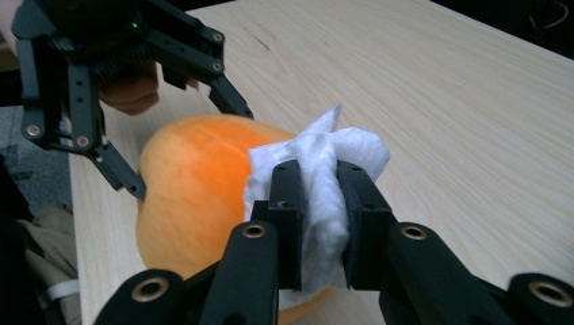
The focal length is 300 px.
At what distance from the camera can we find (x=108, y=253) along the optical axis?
0.217m

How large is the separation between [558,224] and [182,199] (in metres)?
0.277

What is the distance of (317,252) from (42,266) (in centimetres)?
34.2

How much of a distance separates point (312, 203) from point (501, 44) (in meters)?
0.484

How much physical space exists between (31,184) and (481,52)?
1.467 meters

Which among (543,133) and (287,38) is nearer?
(543,133)

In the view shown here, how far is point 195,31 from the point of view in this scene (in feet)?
0.624

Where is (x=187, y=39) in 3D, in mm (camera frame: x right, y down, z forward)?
(-66, -82, 196)

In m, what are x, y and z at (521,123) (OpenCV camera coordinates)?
(0.246, -0.040, 0.305)

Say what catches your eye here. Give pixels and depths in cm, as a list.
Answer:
- crumpled white wipe [318, 197]: 8.6 cm

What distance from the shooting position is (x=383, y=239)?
72 mm

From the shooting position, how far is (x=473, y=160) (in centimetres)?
27.2

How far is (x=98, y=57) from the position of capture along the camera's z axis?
17.0 cm

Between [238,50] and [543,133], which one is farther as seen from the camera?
[238,50]

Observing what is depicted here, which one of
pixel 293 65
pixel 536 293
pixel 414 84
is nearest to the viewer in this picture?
pixel 536 293

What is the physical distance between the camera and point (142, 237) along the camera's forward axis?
15.1 centimetres

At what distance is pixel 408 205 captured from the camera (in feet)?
0.791

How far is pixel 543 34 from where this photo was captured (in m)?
1.337
